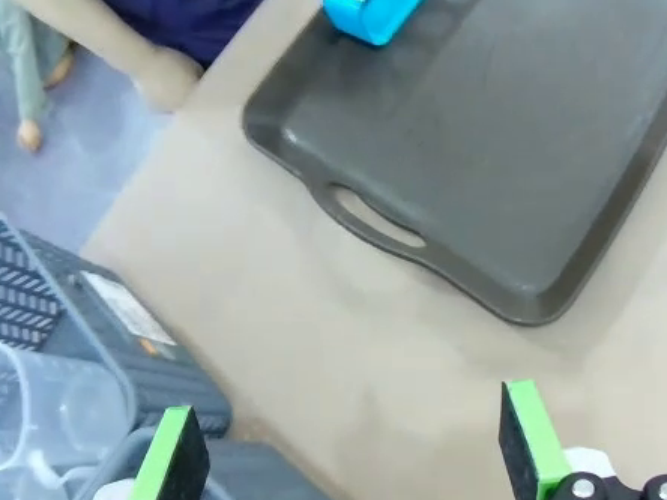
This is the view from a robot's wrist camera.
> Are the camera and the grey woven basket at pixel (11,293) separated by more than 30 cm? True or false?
true
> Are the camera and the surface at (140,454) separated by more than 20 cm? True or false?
true
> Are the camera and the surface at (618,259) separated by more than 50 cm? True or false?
false
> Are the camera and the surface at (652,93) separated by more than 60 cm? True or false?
false
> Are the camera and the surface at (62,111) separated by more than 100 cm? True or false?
true
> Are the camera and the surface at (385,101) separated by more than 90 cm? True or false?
false
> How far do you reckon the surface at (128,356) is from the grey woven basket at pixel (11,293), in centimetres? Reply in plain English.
The segment joining the surface at (128,356) and the grey woven basket at pixel (11,293) has a length of 17.3 cm.
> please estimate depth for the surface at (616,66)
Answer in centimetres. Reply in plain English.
The distance between the lens and the surface at (616,66) is 35.3 cm.
